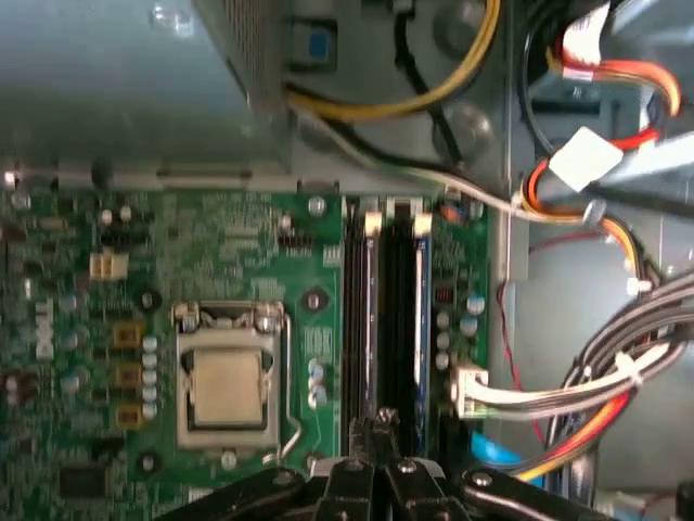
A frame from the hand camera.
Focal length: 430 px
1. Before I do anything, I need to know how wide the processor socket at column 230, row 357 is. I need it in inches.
2 in
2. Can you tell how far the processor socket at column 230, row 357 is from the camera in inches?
8 in
